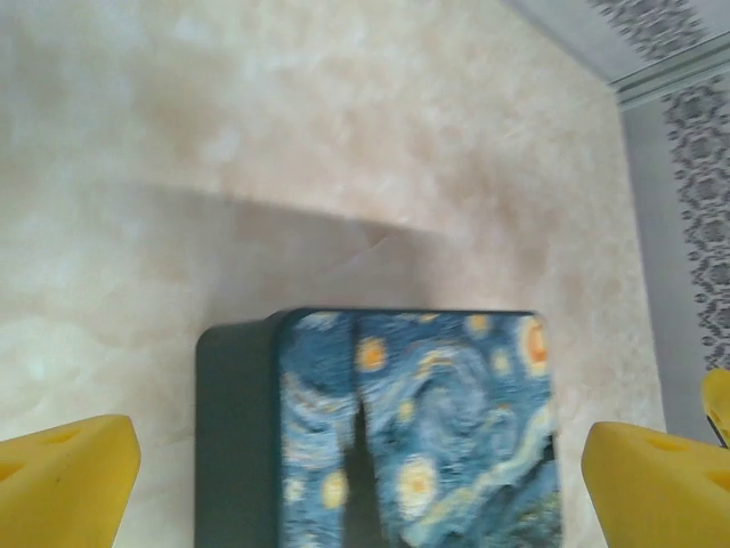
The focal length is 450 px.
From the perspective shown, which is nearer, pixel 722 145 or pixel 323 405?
pixel 323 405

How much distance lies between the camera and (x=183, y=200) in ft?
0.669

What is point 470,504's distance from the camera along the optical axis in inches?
7.48

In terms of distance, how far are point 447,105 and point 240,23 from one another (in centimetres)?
17.7

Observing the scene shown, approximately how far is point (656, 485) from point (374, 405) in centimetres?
10.0

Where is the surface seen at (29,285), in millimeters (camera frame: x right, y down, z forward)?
(-120, 3, 162)

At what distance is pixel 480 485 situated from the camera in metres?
0.196

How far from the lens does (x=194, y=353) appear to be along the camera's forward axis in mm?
198

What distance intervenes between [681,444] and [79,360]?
187 mm

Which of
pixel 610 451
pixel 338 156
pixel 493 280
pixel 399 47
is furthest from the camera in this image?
pixel 493 280

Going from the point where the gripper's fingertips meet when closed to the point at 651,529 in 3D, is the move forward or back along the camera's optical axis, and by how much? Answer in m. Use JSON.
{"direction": "back", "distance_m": 0.019}

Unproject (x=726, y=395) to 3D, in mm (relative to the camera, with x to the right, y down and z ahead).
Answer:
(236, 75, 284)

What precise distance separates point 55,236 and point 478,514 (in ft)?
0.676

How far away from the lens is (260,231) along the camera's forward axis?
8.99 inches

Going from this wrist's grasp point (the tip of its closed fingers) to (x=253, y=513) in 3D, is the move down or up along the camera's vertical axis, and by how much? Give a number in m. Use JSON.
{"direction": "down", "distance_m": 0.042}

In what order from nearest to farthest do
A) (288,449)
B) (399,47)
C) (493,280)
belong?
1. (288,449)
2. (399,47)
3. (493,280)

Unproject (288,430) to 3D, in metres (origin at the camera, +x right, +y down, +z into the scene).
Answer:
(-0.022, 0.048, 0.139)

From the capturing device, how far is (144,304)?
0.187 m

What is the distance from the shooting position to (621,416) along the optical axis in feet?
1.606

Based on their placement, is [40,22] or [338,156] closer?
[40,22]

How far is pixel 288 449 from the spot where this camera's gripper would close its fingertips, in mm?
53

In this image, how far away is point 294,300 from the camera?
0.773 feet

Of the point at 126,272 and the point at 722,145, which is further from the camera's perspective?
the point at 722,145

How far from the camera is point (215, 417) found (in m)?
0.175

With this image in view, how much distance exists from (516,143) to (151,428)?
0.380 metres

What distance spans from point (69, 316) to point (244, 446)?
0.278 ft

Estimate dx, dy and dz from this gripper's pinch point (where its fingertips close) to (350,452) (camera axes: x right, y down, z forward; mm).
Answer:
(-3, 26, 60)
